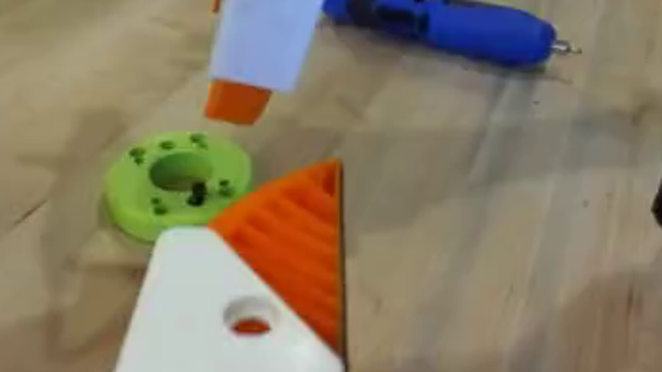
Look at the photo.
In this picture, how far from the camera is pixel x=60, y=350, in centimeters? 34.2cm
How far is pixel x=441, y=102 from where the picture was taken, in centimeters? 54.4cm
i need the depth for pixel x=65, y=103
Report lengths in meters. 0.509m
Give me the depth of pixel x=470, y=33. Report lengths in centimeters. 58.6cm
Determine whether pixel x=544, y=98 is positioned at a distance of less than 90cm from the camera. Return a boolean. true
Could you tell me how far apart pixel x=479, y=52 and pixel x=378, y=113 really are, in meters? 0.130m
